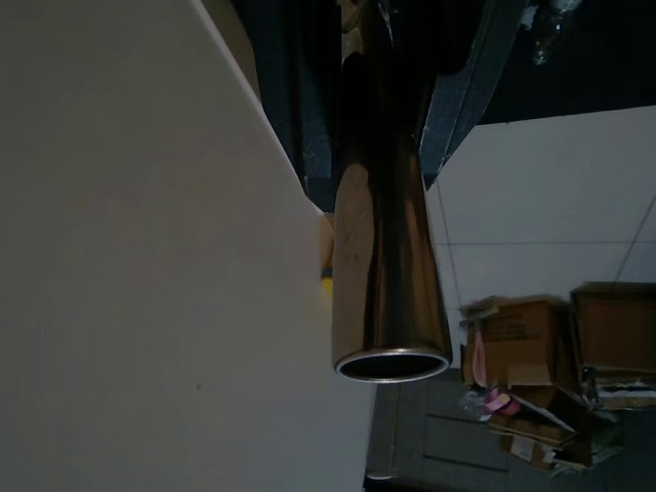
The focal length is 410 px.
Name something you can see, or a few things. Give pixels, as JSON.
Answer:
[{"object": "metal broom pole", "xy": [388, 267]}]

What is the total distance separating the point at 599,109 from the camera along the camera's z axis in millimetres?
883

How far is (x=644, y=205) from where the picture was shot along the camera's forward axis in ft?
3.674

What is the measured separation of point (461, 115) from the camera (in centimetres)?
7.1

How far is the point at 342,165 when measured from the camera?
0.074 metres

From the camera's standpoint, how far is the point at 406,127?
74 millimetres

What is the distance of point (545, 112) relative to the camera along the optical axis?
35.88 inches

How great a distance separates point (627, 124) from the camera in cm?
91.7

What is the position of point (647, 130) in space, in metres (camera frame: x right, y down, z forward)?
(0.736, -0.280, 0.920)

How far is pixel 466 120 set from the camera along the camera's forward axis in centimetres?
7.3
